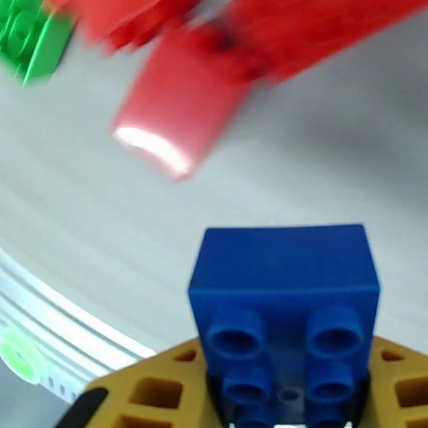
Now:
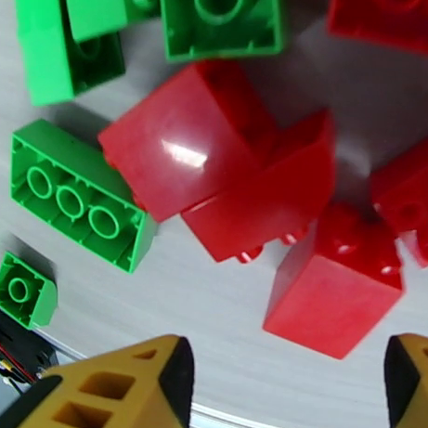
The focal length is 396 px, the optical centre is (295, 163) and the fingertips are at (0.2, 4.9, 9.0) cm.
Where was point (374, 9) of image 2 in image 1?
out of view
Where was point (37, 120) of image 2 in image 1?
out of view
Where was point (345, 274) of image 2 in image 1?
[187, 64]
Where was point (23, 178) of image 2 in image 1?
out of view
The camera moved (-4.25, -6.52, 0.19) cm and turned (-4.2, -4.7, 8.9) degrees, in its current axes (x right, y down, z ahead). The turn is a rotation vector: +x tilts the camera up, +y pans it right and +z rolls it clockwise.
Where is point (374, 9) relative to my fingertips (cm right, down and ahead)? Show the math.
Same point in image 1: out of view, so can't triangulate
Estimated depth ≈ 8.9 cm
Right of the camera ≈ 1.9 cm
Down from the camera ≈ -3.7 cm
From the fingertips = (right, down, depth) − fingertips = (1.9, -3.7, 8.9) − (0.2, 4.9, 9.0) = (1.7, -8.6, -0.1) cm
If I closed now, would that point be between the fingertips? no
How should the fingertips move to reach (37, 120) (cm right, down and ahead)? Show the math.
Same point in image 1: out of view, so can't triangulate
Estimated depth ≈ 12.9 cm
Right of the camera ≈ -10.2 cm
Down from the camera ≈ -1.7 cm
From the fingertips = (right, down, depth) − fingertips = (-10.2, -1.7, 12.9) − (0.2, 4.9, 9.0) = (-10.4, -6.6, 3.9) cm
If I closed now, would that point be between the fingertips? no
